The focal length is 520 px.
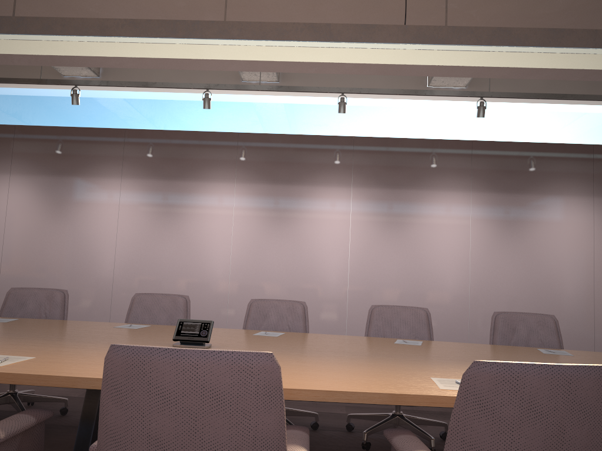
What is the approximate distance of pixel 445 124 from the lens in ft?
23.8

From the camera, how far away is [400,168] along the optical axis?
22.6ft

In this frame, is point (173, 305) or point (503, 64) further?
point (173, 305)

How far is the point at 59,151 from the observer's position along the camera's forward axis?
7.14m

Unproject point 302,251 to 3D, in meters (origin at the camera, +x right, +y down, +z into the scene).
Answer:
(0.02, 0.34, 6.84)

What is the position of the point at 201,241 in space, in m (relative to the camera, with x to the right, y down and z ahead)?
(-1.32, 0.21, 6.92)

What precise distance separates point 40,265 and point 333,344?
17.5 ft

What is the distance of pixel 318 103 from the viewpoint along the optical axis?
7365 millimetres

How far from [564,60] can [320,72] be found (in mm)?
2528

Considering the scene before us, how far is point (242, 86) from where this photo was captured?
5766mm

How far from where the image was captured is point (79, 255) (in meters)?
6.98

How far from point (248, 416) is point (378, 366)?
117 cm

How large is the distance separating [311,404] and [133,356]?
3617 mm

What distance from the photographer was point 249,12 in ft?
12.8

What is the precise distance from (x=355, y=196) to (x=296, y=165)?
0.89 meters

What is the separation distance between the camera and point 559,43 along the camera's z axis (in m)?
2.77

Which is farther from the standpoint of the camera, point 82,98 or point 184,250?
point 82,98

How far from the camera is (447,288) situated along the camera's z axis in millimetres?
6707

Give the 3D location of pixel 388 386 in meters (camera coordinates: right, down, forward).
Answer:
(0.34, 0.62, 2.00)

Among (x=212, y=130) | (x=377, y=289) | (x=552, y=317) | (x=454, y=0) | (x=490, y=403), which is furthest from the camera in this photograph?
(x=212, y=130)

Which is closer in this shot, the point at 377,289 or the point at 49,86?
the point at 377,289

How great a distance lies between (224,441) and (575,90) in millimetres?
7100

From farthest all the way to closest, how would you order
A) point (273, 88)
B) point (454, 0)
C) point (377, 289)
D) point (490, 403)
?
point (377, 289)
point (273, 88)
point (454, 0)
point (490, 403)
